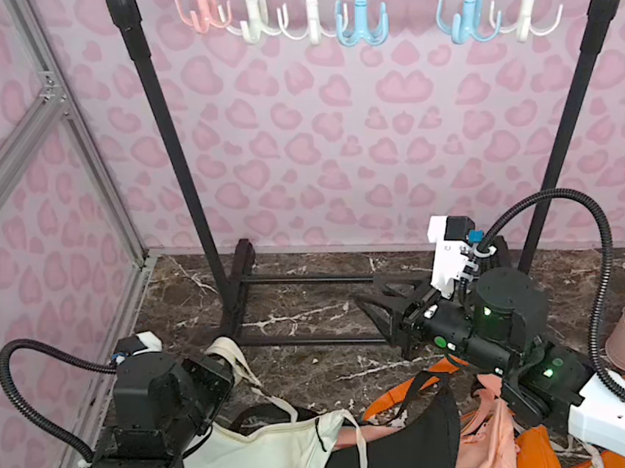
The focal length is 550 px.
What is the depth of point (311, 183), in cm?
113.9
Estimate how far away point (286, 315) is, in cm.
111.7
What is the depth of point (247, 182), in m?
1.135
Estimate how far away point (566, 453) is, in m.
0.921
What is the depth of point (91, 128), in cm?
102.5
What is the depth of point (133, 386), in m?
0.538
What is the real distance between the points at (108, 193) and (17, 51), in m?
0.303
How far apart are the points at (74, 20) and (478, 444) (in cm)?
94.4
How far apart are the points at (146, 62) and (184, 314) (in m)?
0.548
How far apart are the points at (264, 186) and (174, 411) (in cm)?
66.4
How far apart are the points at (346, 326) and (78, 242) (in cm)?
53.9
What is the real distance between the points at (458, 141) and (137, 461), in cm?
80.8
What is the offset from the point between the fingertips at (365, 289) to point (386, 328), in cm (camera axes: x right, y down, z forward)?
2.6, 4.8, -2.9
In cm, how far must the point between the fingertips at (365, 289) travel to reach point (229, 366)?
21.4
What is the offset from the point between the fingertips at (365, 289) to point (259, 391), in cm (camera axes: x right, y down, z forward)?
-14.8, 14.1, 6.8
